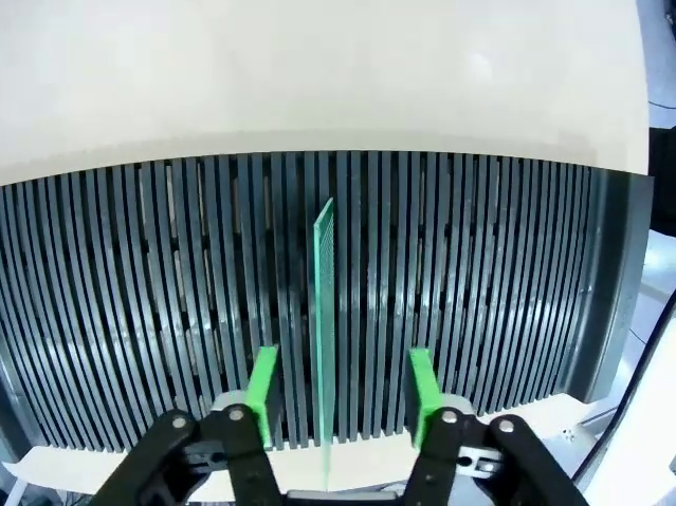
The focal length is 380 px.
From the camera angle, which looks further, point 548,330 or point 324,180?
point 548,330

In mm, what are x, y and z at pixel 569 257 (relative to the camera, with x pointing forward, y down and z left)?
(224, 2, -156)

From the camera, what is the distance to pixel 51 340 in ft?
0.568

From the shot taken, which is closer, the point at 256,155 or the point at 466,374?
the point at 256,155

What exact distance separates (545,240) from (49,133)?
0.997 ft

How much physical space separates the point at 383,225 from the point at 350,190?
25 millimetres

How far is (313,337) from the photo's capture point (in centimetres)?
20.2

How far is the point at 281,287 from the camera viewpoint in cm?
19.2

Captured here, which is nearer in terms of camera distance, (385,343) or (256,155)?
(256,155)

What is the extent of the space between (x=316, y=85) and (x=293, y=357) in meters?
0.148

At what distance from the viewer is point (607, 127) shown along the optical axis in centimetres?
22.8

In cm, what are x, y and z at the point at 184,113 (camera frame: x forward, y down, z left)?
(17.8, -7.3, 7.9)

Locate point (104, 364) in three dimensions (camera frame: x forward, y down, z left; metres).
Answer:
(0.185, 0.064, 0.135)

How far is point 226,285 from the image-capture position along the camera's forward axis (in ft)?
0.625

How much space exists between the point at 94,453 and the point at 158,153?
221 millimetres

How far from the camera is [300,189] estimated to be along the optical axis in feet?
0.604

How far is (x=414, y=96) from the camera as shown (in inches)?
7.80

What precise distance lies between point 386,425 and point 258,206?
160mm

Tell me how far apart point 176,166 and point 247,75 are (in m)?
0.060

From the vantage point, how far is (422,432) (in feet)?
0.347

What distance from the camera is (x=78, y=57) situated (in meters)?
0.156
